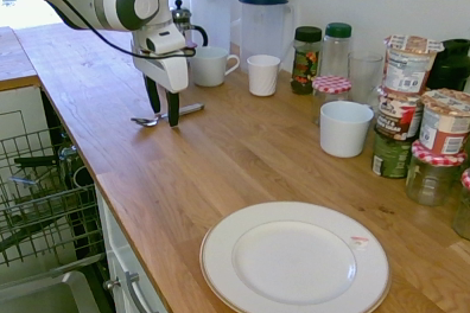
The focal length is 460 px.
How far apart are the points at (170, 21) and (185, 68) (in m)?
0.10
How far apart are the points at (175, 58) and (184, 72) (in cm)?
3.3
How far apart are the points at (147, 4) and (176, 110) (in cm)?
23.8
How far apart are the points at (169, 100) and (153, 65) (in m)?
0.08
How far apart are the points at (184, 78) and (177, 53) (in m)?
0.05
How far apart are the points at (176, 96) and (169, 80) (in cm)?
7.1
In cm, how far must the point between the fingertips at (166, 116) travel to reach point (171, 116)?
5.7
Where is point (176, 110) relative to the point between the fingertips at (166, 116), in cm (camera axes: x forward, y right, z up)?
-5.7, 2.7, 0.5
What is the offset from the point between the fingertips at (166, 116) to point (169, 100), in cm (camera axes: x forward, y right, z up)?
-8.3, 1.5, 2.3
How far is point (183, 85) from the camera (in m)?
0.91
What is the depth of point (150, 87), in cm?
102.6
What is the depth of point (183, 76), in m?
0.90
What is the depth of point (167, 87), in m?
0.91
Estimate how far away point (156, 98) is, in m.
1.05
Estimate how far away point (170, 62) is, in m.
0.88
